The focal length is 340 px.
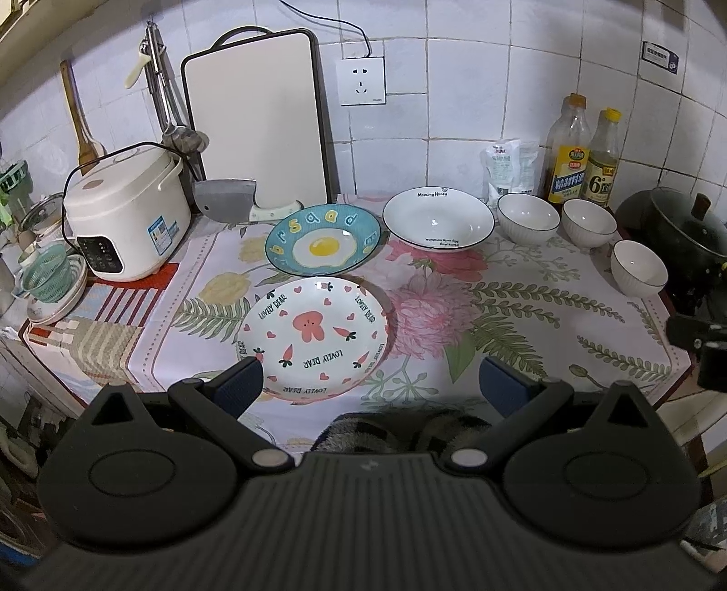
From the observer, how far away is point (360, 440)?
370 millimetres

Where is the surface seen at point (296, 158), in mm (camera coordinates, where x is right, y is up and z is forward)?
(-139, 233, 621)

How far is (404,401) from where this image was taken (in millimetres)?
393

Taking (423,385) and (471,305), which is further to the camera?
(471,305)

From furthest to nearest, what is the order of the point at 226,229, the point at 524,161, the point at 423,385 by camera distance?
the point at 226,229 → the point at 524,161 → the point at 423,385

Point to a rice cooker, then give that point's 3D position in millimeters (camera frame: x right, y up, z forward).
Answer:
[125,212], at (-422, 115, 471)

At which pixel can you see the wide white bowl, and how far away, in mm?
(439, 218), 625 mm

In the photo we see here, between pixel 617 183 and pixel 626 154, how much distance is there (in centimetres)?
7.5

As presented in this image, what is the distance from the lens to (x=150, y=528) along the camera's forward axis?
3.4 cm

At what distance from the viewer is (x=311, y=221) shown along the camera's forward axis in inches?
24.78

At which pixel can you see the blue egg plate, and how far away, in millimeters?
(324,240), 602 millimeters

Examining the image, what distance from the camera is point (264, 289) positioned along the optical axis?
53.1 cm

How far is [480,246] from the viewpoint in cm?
57.3

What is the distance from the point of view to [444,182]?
66.8 cm

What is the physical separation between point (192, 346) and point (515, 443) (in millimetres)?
497

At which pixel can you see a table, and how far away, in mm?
(523, 314), 458 mm

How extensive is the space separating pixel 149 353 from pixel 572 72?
3.010 ft

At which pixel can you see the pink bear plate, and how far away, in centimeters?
(314,337), 45.8 centimeters

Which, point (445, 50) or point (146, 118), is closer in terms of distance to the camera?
point (445, 50)

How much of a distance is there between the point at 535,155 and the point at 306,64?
18.89 inches

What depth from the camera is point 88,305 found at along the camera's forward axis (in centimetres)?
52.2

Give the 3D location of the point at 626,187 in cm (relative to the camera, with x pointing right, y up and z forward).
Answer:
(60.2, 21.0, 59.2)
